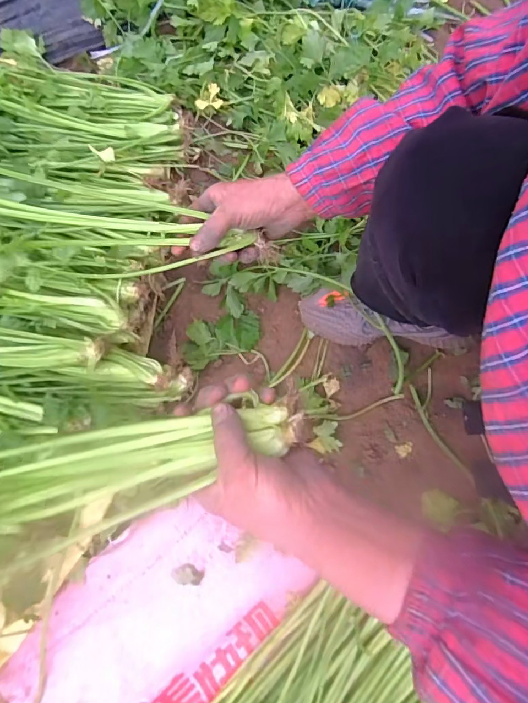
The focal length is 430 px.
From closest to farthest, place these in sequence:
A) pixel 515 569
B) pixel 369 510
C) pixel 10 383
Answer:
pixel 515 569 < pixel 369 510 < pixel 10 383

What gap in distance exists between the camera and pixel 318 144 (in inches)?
14.22

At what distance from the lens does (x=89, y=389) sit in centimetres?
62.1

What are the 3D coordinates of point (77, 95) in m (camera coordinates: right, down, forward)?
(-0.295, -0.407, 0.590)

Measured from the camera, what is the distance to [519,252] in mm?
190

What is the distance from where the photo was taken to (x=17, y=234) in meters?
0.537

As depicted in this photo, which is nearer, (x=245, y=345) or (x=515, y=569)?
(x=515, y=569)

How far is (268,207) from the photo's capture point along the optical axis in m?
0.372

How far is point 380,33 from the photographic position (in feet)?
2.019

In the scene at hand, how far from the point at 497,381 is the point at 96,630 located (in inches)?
23.95

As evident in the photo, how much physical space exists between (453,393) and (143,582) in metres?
0.475

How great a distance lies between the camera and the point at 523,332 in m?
0.210

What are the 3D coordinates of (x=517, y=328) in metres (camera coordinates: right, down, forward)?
(0.124, -0.016, 0.211)

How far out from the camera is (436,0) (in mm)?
633

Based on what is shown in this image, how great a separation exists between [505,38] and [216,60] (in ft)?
1.722

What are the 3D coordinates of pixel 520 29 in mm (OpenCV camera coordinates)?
(169, -212, 232)

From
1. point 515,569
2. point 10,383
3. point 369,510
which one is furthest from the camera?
point 10,383

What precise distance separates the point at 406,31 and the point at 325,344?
55.3 centimetres

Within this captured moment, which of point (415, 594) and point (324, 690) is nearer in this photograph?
point (415, 594)

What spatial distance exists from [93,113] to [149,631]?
0.707m

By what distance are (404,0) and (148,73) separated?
0.471m

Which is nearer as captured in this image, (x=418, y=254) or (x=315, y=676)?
(x=418, y=254)

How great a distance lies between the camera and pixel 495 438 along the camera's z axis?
0.837 ft
